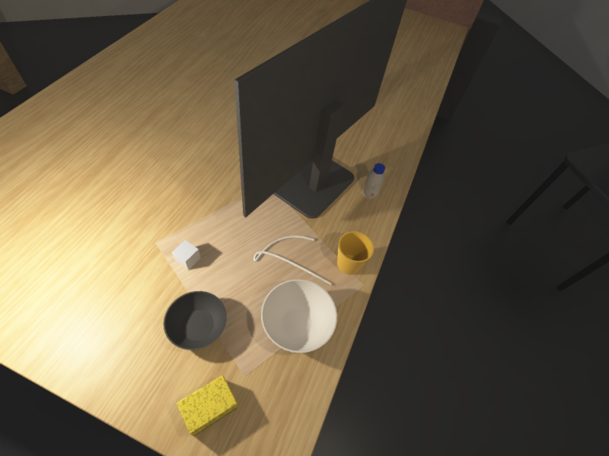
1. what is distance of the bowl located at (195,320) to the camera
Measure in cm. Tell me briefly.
Approximately 80.7 cm.
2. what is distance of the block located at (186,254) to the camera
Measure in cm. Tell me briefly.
Approximately 85.3 cm.
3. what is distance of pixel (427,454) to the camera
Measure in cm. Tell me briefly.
Approximately 124.4 cm.
